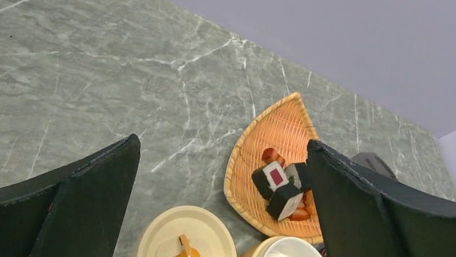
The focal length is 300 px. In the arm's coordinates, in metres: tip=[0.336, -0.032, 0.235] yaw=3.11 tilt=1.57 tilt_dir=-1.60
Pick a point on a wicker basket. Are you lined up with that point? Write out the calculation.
Wicker basket: at (284, 128)
Where the gripper would land if it went straight down: (115, 245)
Offset right in the image ≈ 0.208 m
Offset up in the image ≈ 0.201 m
Image right, in the arm's axes = (cos(yaw), sin(yaw)) = (cos(3.11), sin(3.11)) = (-1.000, 0.032)
Image up, in the arm's axes = (-sin(yaw), cos(yaw)) = (-0.032, -1.000)
Move = offset right · image right + offset up · image up = 0.208 · (-1.000, 0.032) + 0.201 · (-0.032, -1.000) = (-0.214, -0.194) m
New position = tip + move = (0.336, -0.032) + (-0.214, -0.194) = (0.122, -0.226) m
Length of the move = √((-0.214)² + (-0.194)²) = 0.289 m
Lined up (within 0.02 m)? 0.289 ≥ 0.02, so no
